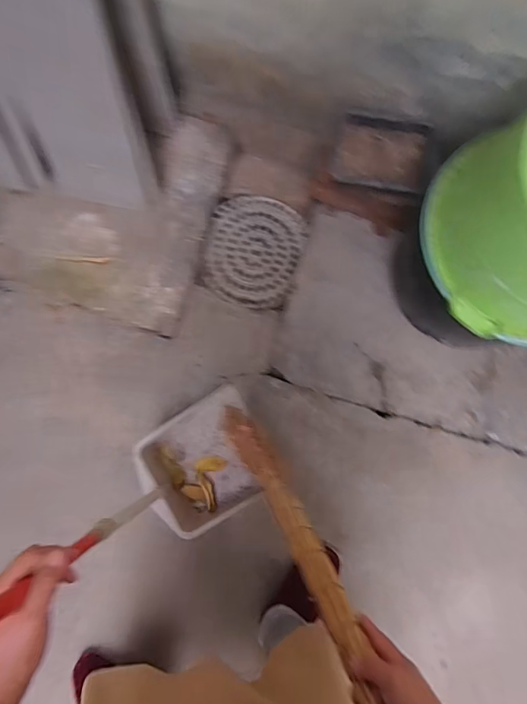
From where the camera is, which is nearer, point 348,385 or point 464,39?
point 464,39

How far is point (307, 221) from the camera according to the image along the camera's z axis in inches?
42.46

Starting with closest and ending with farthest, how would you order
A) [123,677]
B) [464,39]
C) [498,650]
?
[464,39] → [123,677] → [498,650]

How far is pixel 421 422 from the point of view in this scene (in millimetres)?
993

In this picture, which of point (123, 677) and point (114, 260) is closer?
point (123, 677)

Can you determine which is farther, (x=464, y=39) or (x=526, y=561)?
(x=526, y=561)

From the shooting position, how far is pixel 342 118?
3.005 ft

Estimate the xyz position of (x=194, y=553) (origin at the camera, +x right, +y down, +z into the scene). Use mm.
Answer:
(-154, 447, 977)

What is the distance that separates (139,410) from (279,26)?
0.817 meters

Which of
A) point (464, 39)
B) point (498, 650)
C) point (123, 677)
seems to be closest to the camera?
point (464, 39)

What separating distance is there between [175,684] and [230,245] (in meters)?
0.877

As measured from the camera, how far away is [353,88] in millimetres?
842

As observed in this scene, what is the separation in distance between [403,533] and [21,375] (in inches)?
38.16

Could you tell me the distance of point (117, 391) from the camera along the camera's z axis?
3.348 ft

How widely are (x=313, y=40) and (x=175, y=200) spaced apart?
431 mm

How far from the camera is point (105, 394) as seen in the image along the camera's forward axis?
1.019 meters

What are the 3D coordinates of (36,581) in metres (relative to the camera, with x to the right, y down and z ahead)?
(-0.189, 0.190, 0.366)

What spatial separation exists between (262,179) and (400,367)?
0.587 metres

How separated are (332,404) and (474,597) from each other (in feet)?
1.724

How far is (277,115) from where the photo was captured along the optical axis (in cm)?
97.9

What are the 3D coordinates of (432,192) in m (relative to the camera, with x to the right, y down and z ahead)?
(0.279, -0.263, 0.728)

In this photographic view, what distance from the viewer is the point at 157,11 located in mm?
768

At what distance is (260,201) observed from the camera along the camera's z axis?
42.40 inches
